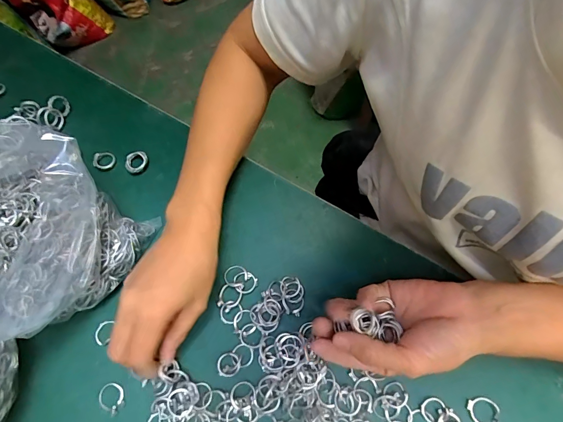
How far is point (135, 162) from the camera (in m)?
0.364
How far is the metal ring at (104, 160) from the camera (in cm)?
37.4
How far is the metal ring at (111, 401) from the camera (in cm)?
29.4
